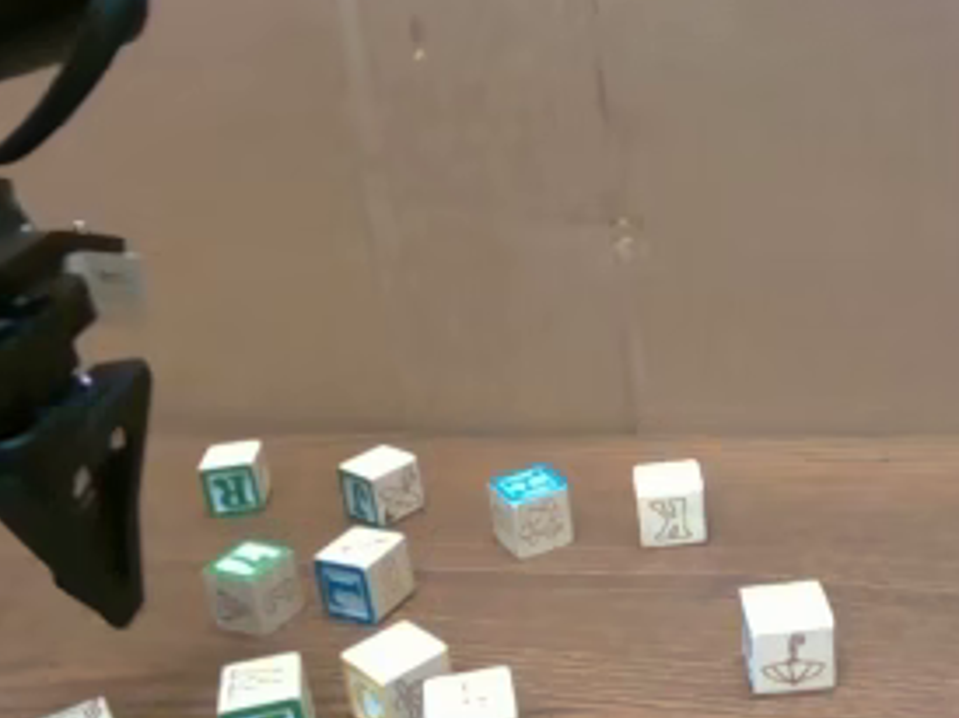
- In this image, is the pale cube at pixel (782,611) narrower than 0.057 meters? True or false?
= true
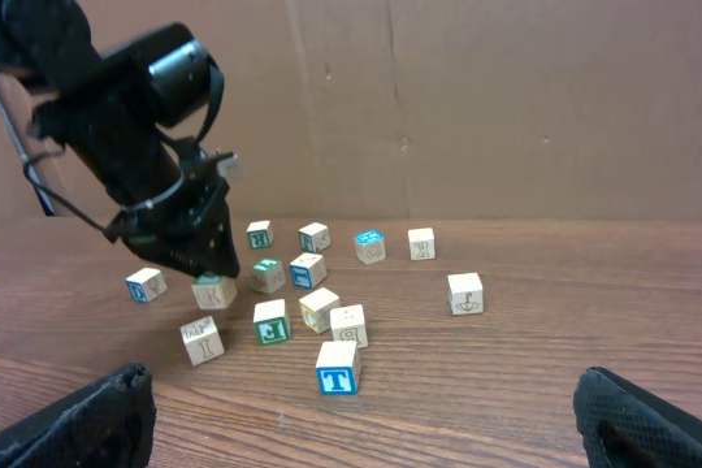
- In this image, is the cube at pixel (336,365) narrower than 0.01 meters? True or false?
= false
